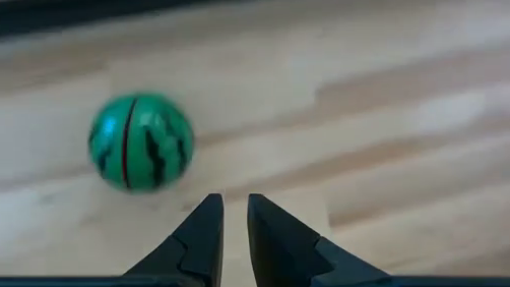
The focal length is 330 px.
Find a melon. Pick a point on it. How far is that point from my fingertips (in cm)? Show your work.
Where the fingertips would meet: pixel (241, 211), depth ≈ 11.0 cm
Melon: pixel (140, 141), depth ≈ 17.3 cm
Ahead = object depth − fingertip depth = 17.3 − 11.0 = 6.3 cm
Right of the fingertips ≈ -4.7 cm
Down from the fingertips ≈ -2.5 cm
Distance = √(ahead² + right² + down²) = √(6.3² + (-4.7)² + (-2.5)²) = 8.2 cm
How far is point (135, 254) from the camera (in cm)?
23.9
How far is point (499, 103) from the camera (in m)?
0.27
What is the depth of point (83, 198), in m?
0.23
